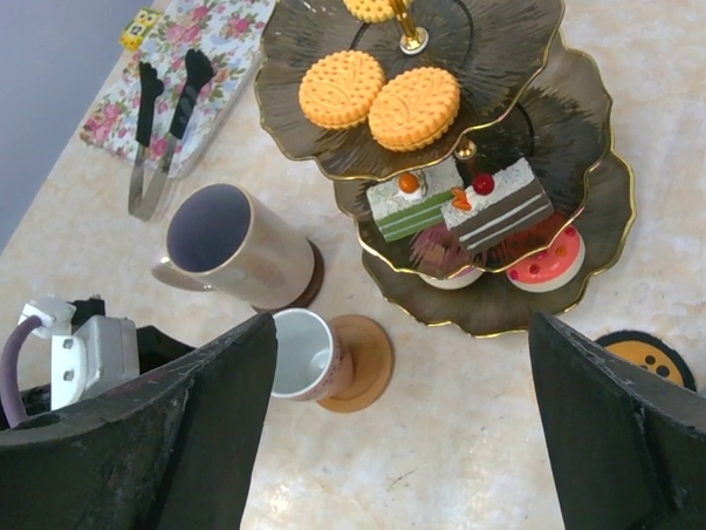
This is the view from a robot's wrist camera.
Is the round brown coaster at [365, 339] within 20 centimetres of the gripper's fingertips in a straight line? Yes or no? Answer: no
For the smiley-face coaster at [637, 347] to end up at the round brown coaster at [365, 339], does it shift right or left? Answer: left
